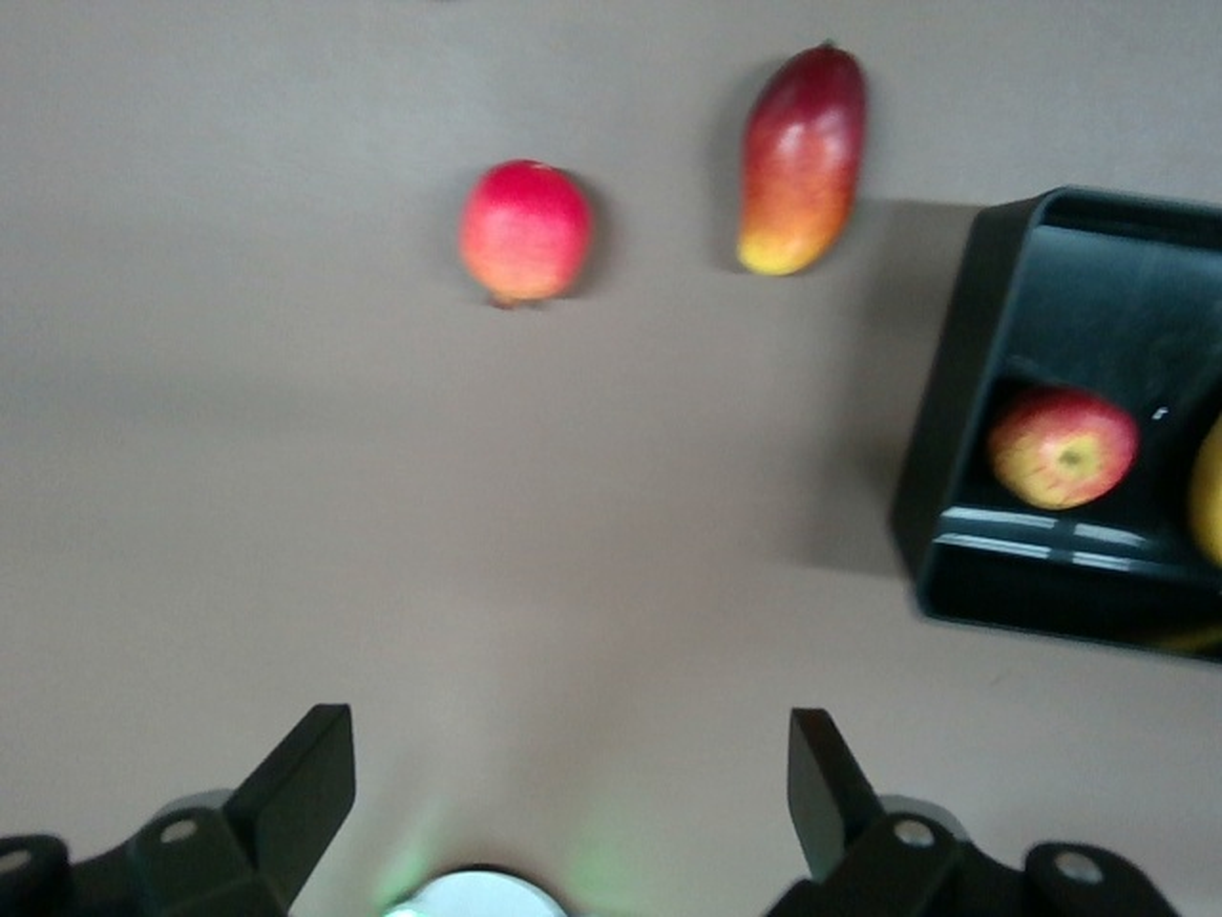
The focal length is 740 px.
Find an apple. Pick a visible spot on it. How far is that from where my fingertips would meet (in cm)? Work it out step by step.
Where the fingertips would meet: pixel (570, 746), depth ≈ 16.4 cm
Apple: pixel (1064, 449), depth ≈ 42.9 cm
Forward = object depth − fingertip depth = 42.9 − 16.4 = 26.5 cm
Right of the fingertips ≈ 27.1 cm
Down from the fingertips ≈ -7.2 cm
Total distance = √(forward² + right² + down²) = √(26.5² + 27.1² + (-7.2)²) = 38.6 cm
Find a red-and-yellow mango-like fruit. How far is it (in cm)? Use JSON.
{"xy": [802, 159], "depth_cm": 39.2}
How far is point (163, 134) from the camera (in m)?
0.472
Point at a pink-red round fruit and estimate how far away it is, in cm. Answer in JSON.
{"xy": [526, 232], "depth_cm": 40.5}
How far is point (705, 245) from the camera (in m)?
0.468
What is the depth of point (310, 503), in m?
0.558
